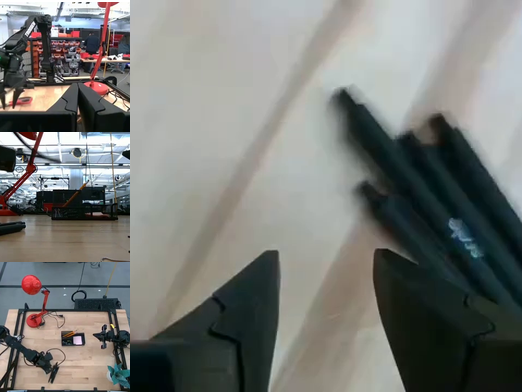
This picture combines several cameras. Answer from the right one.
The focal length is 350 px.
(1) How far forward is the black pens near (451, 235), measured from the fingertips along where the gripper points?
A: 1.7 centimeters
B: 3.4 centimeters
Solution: A
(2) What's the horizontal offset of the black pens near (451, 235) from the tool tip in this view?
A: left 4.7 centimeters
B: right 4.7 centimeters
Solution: B
